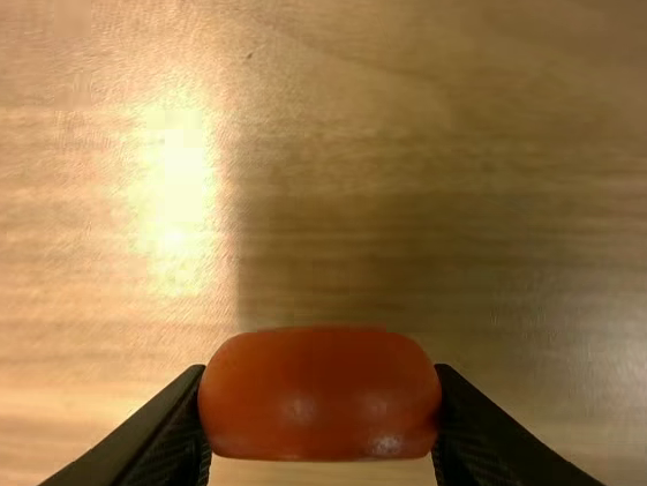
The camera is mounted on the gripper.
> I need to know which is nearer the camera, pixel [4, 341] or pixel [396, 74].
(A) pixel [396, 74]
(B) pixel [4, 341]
(A)
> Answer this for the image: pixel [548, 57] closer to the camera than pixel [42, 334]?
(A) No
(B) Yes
(B)
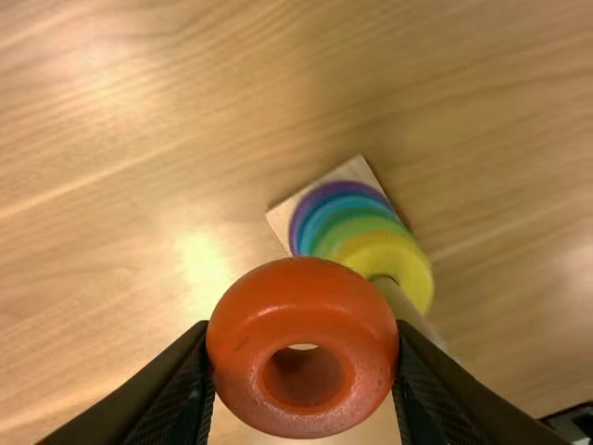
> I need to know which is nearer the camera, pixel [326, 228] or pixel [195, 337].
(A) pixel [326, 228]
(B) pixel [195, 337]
(B)
